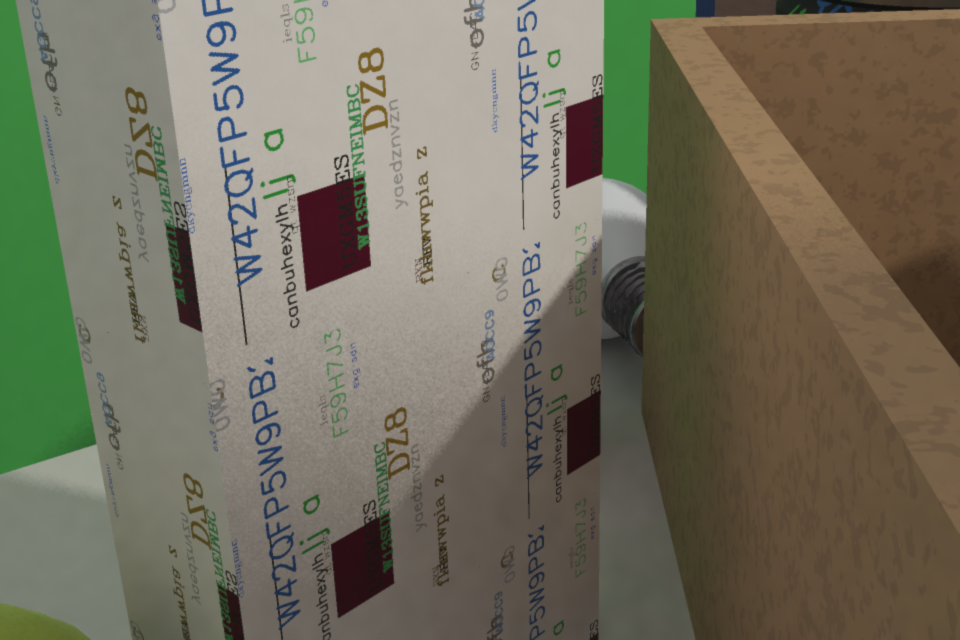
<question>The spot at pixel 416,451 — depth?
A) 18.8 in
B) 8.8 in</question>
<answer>B</answer>
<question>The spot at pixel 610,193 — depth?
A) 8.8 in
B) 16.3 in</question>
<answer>B</answer>
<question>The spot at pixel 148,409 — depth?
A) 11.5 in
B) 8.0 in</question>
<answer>B</answer>
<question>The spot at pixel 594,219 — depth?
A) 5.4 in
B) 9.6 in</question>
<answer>B</answer>
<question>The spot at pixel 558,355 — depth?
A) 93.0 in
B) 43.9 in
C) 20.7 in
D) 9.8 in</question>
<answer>D</answer>
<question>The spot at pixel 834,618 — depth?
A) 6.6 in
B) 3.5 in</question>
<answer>A</answer>
